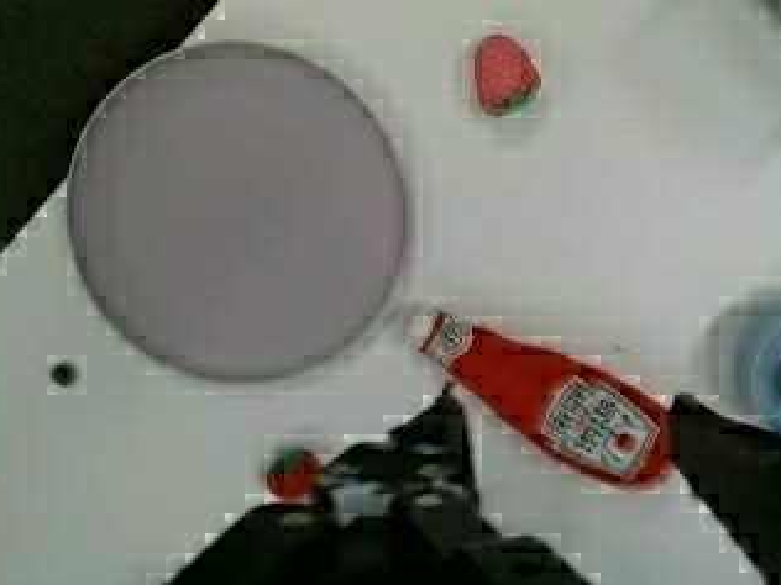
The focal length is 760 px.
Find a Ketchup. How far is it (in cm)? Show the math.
Pixel: (552, 398)
Opposite edges: (529, 438), (569, 358)
Size in the image = sqrt((569 - 529)**2 + (438 - 358)**2) = 89 px
Actual size ~ 6.5 cm
Depth = focal length * actual size / size in the image = 760 * 6.5 / 89 = 55.5 cm
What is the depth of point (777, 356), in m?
0.606
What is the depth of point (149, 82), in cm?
58.6
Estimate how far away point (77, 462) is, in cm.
59.4
